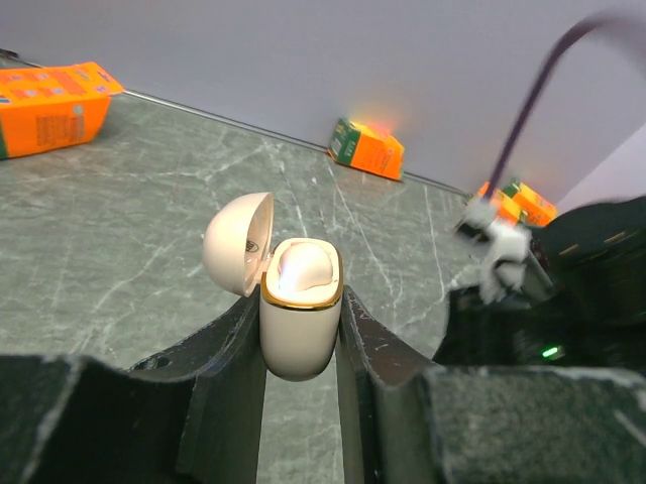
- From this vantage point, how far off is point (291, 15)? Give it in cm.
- The camera is 61.7 cm from point (291, 15).
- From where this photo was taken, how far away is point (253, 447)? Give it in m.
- About 0.105 m.
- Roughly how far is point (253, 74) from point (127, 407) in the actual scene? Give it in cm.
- About 71.7 cm apart.
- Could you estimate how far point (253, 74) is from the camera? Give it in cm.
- Point (253, 74) sits about 68.1 cm away.
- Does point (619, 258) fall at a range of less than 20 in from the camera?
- Yes.
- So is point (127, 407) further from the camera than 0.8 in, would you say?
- Yes.
